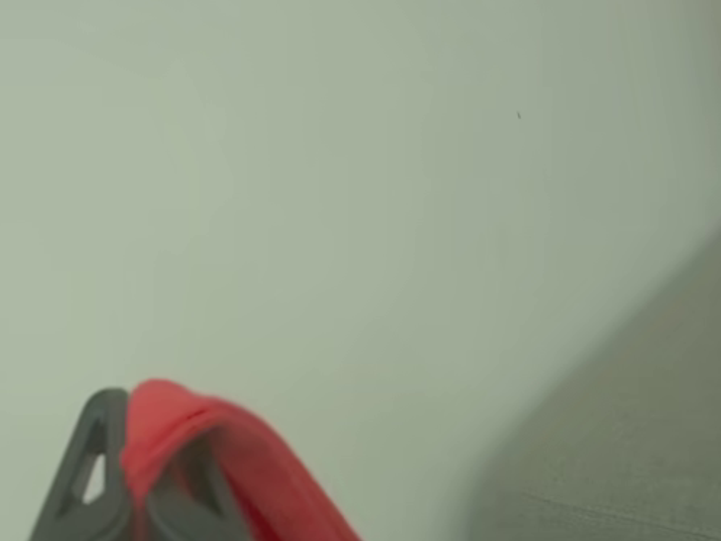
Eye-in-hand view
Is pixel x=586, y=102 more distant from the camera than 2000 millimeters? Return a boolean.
False
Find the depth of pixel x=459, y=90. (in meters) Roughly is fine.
It's 0.77 meters away.
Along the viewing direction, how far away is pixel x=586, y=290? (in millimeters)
Close to 914 millimeters.
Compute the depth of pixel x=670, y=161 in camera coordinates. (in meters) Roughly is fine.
1.03 meters from the camera.
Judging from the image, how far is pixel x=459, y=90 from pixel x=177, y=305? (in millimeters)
My estimate is 382 millimeters.
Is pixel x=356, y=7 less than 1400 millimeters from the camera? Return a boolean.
True
